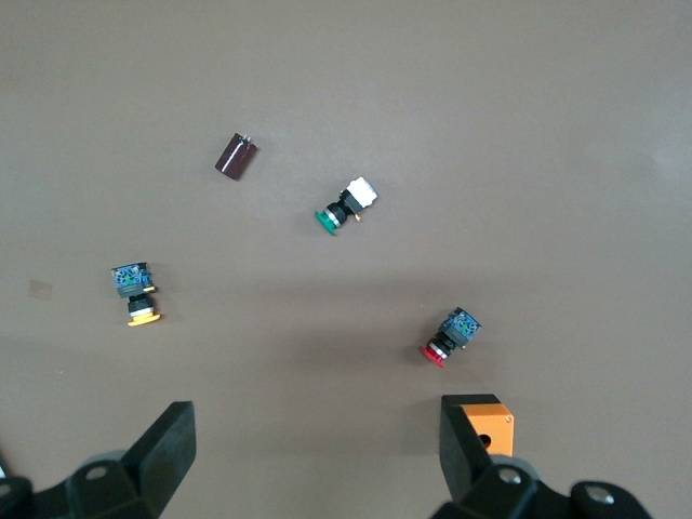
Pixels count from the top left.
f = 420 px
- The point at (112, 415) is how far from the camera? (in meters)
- 0.576 m, roughly.
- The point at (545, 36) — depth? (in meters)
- 0.526 m or so.
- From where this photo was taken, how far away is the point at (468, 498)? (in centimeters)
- Estimated at 9.8 cm.
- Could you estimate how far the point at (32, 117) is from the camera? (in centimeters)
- Depth: 52.7 cm.
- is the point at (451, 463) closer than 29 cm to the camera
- Yes.
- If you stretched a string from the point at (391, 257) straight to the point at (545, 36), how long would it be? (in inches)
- Approximately 13.5 in.
